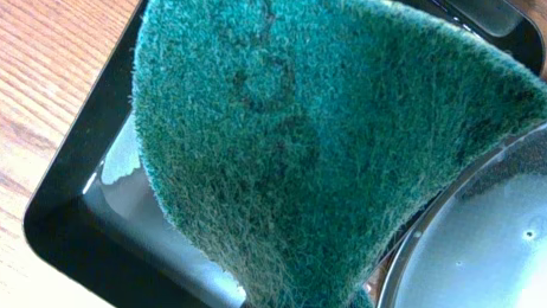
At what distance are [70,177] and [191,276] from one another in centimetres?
10.5

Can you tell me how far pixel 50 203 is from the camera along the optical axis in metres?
0.251

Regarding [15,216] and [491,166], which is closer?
[491,166]

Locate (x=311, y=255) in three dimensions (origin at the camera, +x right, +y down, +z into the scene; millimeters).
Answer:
(6, 16, 62)

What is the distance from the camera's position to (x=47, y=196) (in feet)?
0.800

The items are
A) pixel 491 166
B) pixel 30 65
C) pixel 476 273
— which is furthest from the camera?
pixel 30 65

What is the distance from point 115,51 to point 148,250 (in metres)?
0.142

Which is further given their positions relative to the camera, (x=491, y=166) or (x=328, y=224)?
(x=491, y=166)

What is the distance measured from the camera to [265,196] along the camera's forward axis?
0.063 meters

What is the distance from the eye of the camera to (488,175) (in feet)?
0.715

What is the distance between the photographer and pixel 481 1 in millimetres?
195

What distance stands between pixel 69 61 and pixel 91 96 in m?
0.061

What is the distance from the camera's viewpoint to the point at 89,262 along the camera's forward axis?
0.846 feet

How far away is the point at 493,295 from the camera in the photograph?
241 mm

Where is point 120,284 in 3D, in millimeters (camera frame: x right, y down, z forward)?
(-100, 86, 257)

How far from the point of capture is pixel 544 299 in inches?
9.42

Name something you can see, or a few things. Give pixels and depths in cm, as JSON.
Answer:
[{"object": "black rectangular tray", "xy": [82, 215], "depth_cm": 27.7}]

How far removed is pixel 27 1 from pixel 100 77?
0.305 feet
